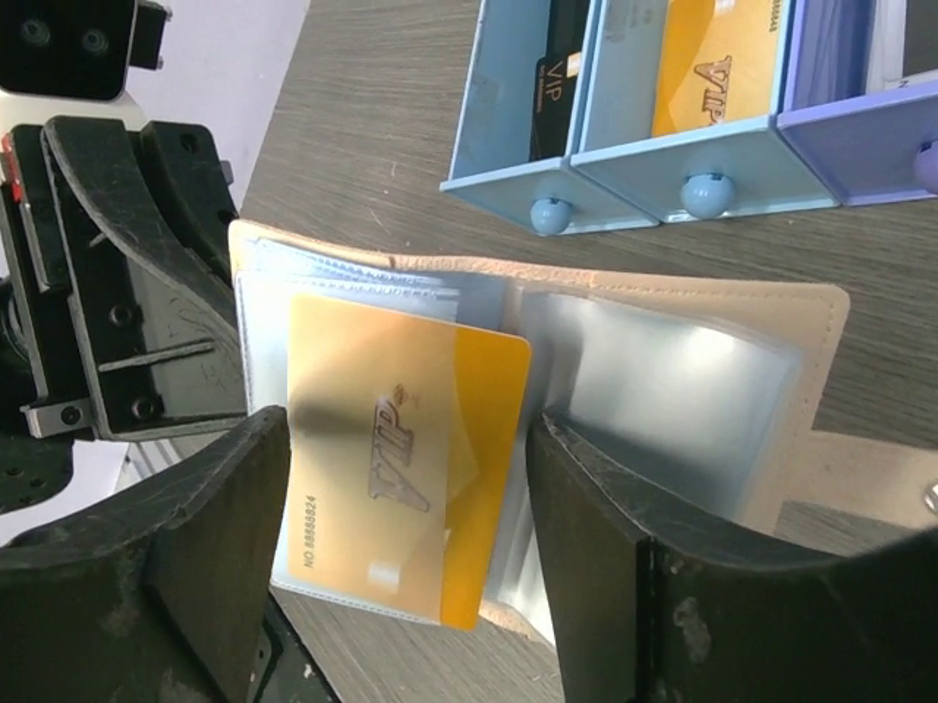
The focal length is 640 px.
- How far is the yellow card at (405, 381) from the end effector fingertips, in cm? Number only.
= 1.7
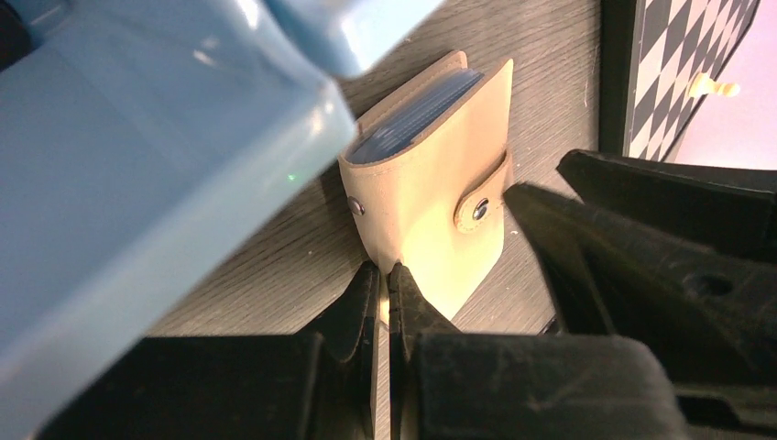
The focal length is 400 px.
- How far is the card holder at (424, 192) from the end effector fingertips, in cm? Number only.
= 3.8
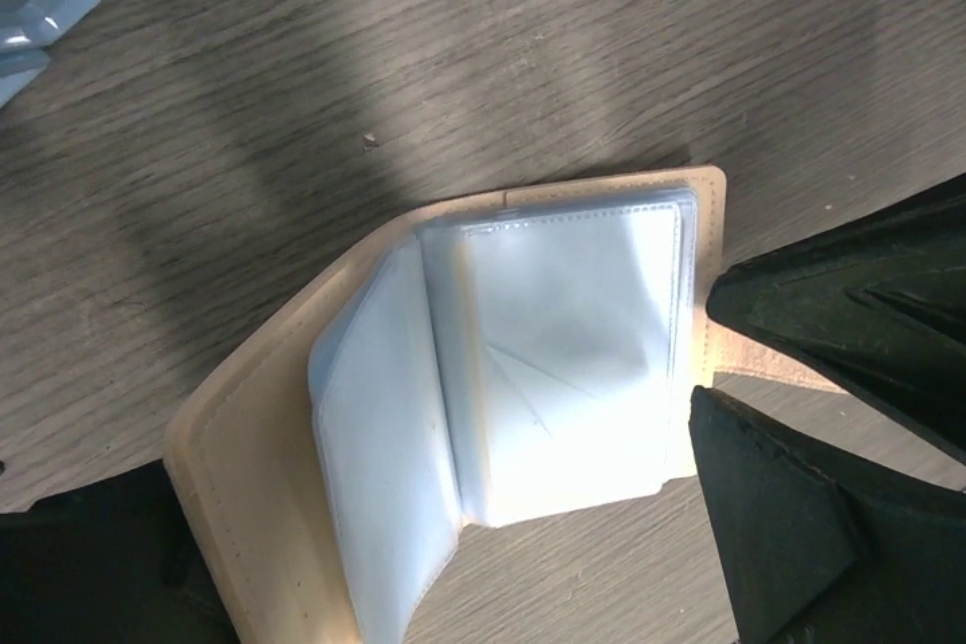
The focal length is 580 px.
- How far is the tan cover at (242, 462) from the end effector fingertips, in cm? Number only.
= 7.2
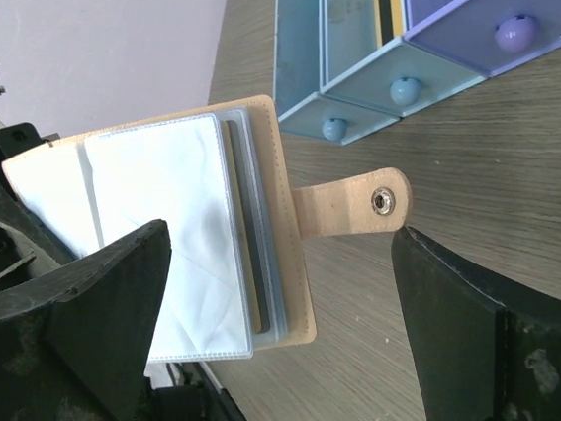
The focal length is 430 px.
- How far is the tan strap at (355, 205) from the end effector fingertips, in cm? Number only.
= 3.3
